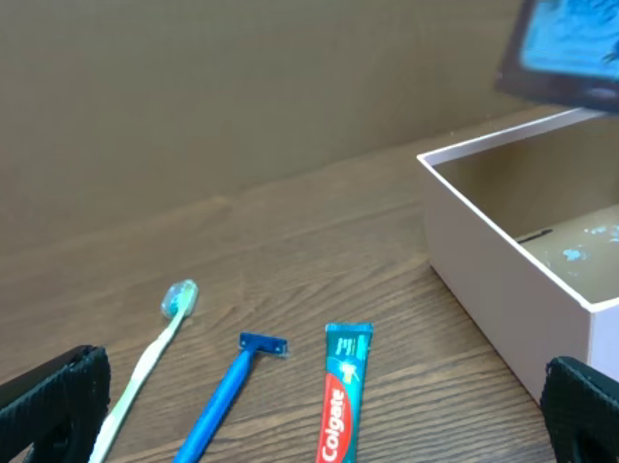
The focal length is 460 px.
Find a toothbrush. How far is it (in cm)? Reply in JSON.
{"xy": [177, 303], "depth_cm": 40.9}
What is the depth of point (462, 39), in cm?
57.7
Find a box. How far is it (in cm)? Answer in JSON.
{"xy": [598, 215], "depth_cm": 40.0}
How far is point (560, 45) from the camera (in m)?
0.211
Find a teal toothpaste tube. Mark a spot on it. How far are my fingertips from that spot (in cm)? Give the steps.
Where the fingertips would meet: at (320, 373), depth: about 9.5 cm
Teal toothpaste tube: at (348, 337), depth: about 33.1 cm
Ahead = object depth - fingertip depth = 33.1 - 9.5 = 23.6 cm
Right of the fingertips: about 1.8 cm
Down from the fingertips: about 5.7 cm
Straight-line distance = sqrt(ahead^2 + right^2 + down^2) = sqrt(23.6^2 + 1.8^2 + 5.7^2) = 24.3 cm
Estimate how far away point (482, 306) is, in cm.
30.4
